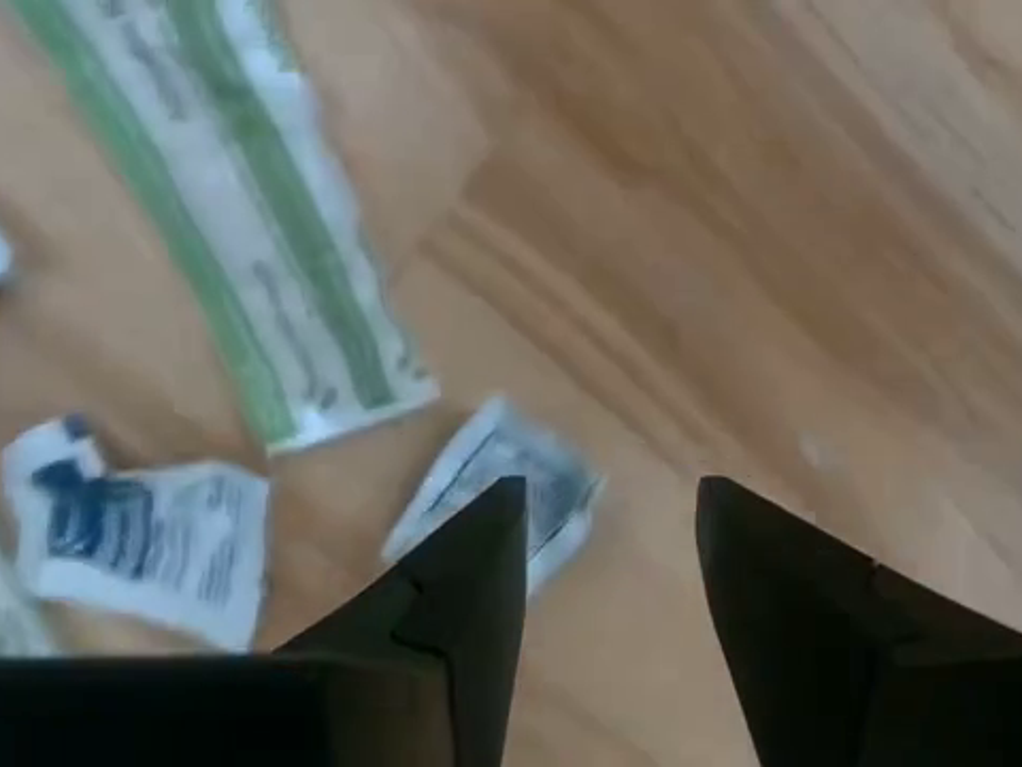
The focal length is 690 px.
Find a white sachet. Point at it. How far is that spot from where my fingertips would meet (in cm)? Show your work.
Where the fingertips would meet: at (623, 502), depth ≈ 10.9 cm
White sachet: at (139, 540), depth ≈ 13.1 cm
Forward = object depth − fingertip depth = 13.1 − 10.9 = 2.2 cm
Right of the fingertips ≈ -9.1 cm
Down from the fingertips ≈ 1.1 cm
Distance = √(forward² + right² + down²) = √(2.2² + (-9.1)² + 1.1²) = 9.4 cm
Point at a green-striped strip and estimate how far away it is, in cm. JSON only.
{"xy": [101, 99], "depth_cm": 10.3}
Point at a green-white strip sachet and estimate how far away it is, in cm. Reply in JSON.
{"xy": [194, 99], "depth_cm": 10.2}
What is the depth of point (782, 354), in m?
0.11
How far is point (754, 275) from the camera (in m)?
0.11
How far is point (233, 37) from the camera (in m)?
0.10
